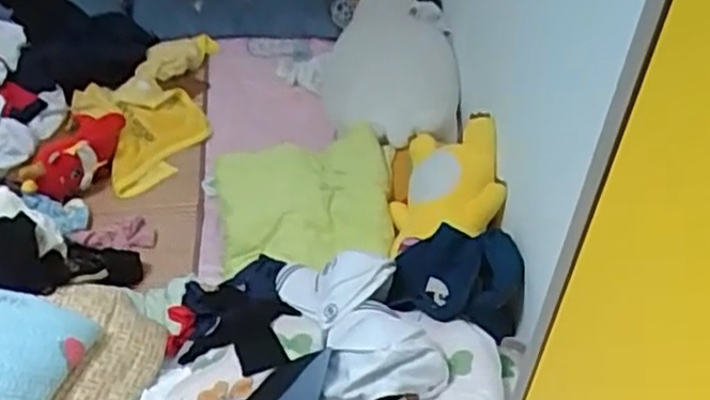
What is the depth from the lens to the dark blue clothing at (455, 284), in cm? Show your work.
Opposite edges: (395, 257), (523, 300)
Actual size across the view: about 25.5 cm
Size in the image = sqrt((523 - 395)^2 + (300 - 257)^2) = 135 px
Focal length: about 740 px
Distance from the camera = focal length * actual size / size in the image = 740 * 25.5 / 135 = 139.8 cm
